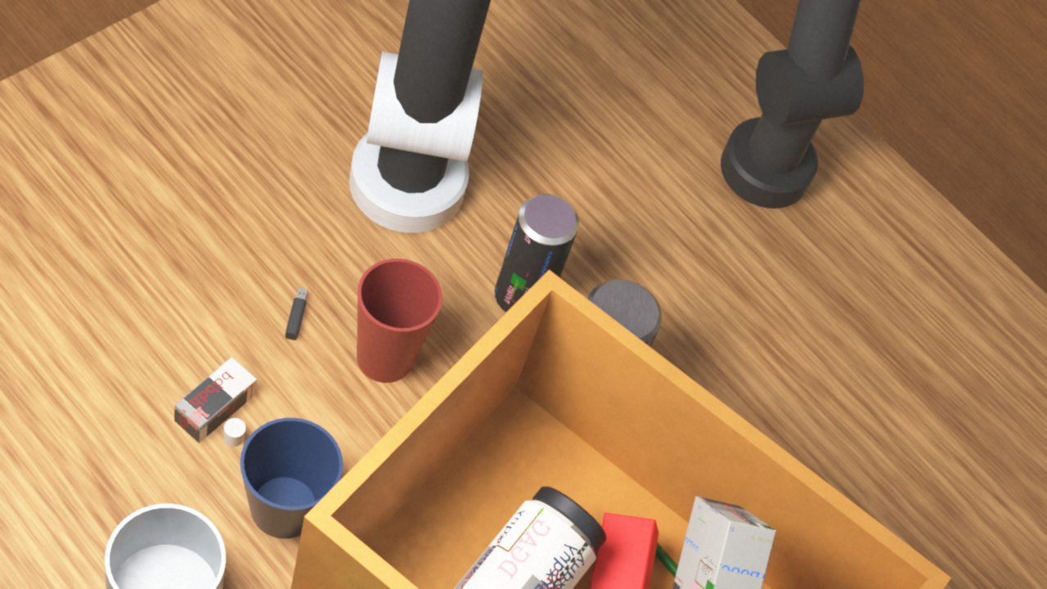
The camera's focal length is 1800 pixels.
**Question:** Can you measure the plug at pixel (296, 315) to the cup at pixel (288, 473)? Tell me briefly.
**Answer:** Looks like 0.5ft.

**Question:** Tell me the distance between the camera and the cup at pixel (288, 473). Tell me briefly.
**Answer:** I'd say 5.0ft.

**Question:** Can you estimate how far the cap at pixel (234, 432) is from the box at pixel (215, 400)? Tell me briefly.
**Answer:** That's roughly 0.1ft.

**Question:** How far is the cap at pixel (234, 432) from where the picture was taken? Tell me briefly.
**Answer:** The camera is 5.0ft from the cap at pixel (234, 432).

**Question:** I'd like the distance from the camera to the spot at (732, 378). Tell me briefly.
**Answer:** I'd estimate 5.4ft.

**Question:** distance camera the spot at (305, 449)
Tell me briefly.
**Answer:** Estimated at 4.9ft.

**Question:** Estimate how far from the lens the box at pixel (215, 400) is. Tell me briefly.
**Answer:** Looks like 5.0ft.

